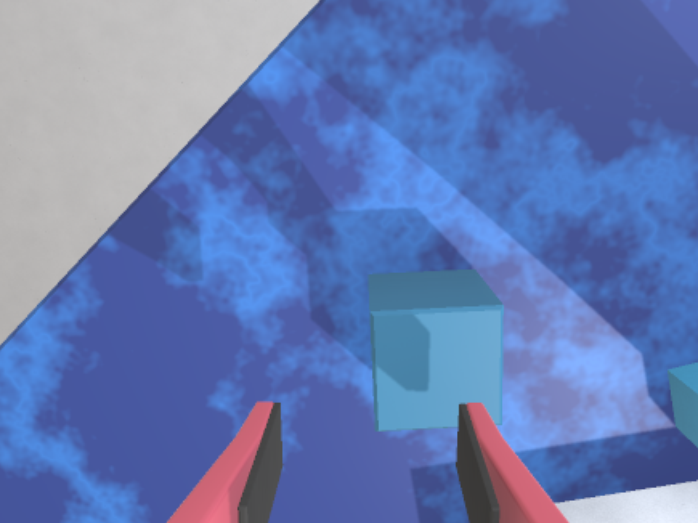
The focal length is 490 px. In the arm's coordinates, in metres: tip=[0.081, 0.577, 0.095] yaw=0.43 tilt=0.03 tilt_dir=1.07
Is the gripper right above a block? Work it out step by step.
Block: at (434, 348)
Where the gripper would land: (367, 340)
Gap right in the image ≈ 0.023 m
Gap up in the image ≈ 0.018 m
Image right, in the arm's axes = (cos(yaw), sin(yaw)) = (cos(0.43), sin(0.43)) = (0.909, 0.417)
Image up, in the arm's axes = (-sin(yaw), cos(yaw)) = (-0.417, 0.909)
Move = gap right × image right + gap up × image up = 0.023 × (0.909, 0.417) + 0.018 × (-0.417, 0.909) = (0.013, 0.026) m
Goal = tip + move = (0.081, 0.577) + (0.013, 0.026) = (0.094, 0.603) m
Distance to move = √(0.013² + 0.026²) = 0.029 m
Lined up (within 0.02 m)? 0.029 ≥ 0.02, so no
